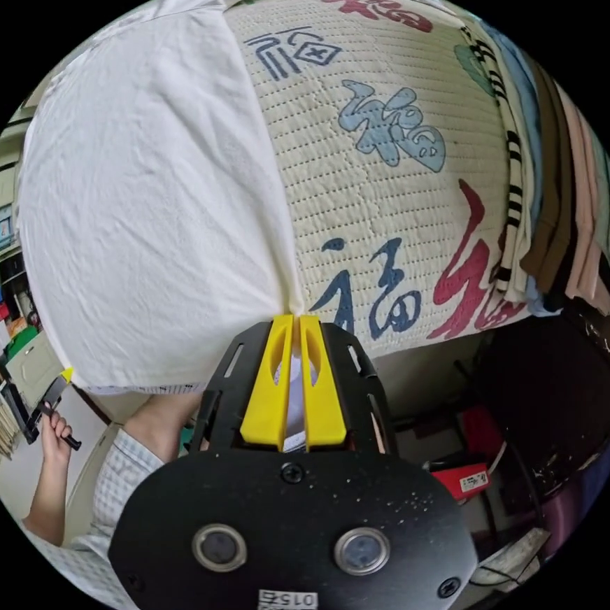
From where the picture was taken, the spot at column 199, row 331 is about 171 millimeters away.
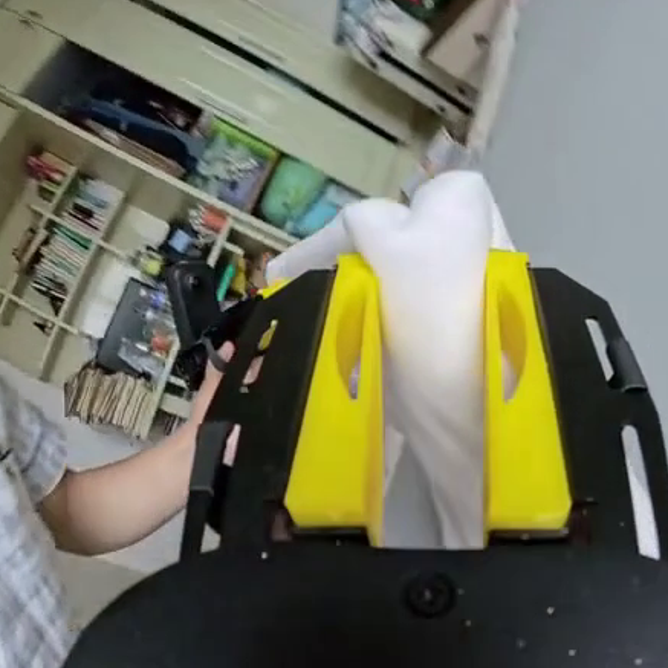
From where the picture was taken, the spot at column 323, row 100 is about 2309 millimeters away.
